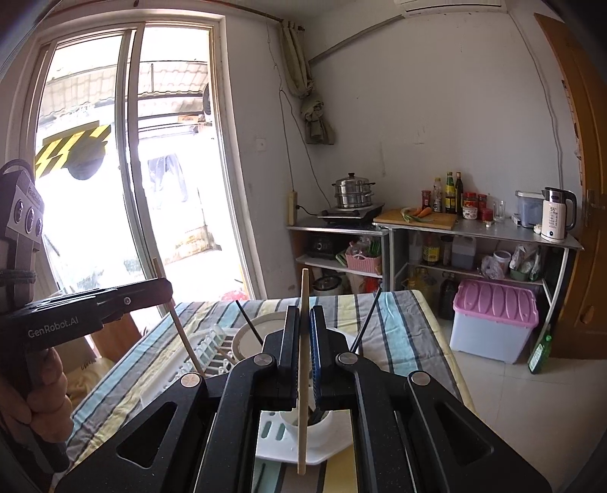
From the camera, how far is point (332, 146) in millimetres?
1729

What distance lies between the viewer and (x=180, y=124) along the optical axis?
256.6 centimetres

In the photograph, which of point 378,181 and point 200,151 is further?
point 200,151

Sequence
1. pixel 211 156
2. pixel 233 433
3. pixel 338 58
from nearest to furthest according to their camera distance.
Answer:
pixel 233 433
pixel 338 58
pixel 211 156

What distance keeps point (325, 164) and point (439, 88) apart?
111.6cm

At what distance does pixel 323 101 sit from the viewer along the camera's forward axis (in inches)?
63.27

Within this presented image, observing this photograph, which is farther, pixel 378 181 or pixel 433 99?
pixel 378 181

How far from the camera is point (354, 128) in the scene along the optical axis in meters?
1.561

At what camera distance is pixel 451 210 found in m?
1.238

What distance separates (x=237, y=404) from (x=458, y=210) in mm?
1557

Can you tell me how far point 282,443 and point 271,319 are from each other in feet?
0.779

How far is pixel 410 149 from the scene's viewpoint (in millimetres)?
1354

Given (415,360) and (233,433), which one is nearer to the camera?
(233,433)

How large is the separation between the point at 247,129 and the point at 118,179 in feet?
2.804

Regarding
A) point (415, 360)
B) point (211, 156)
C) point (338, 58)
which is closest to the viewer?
point (415, 360)

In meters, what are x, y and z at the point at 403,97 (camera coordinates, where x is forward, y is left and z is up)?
(1.225, -0.704, 1.079)

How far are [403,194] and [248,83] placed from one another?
1.319m

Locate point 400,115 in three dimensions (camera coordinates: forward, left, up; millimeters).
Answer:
(1298, -683, 963)

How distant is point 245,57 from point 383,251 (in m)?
1.585

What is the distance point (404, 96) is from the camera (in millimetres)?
1215

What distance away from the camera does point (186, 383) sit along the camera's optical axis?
62 mm

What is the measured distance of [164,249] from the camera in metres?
2.679

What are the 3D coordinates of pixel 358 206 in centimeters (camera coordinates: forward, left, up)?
(142.3, -35.8, 30.1)
